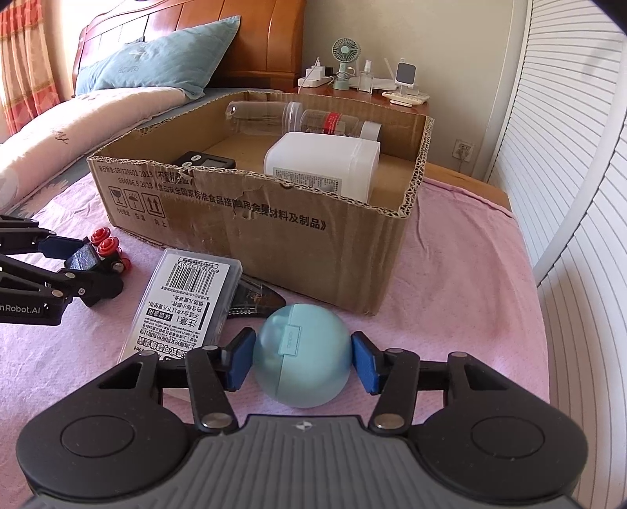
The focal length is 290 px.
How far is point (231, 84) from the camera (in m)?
1.005
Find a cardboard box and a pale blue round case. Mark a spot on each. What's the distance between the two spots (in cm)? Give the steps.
Cardboard box: at (329, 248), depth ≈ 14.6 cm
Pale blue round case: at (303, 349), depth ≈ 12.1 cm
Gap in the image plane ≈ 4.6 cm
Depth gap = 14.6 − 12.1 = 2.5 cm
Straight-line distance = √(gap in the image plane² + depth gap²) = √(4.6² + 2.5²) = 5.2 cm
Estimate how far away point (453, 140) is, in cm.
104.3
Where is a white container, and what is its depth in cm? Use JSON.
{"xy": [340, 165], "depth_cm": 20.0}
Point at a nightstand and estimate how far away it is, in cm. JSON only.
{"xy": [327, 89], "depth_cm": 90.5}
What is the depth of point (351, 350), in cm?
13.0
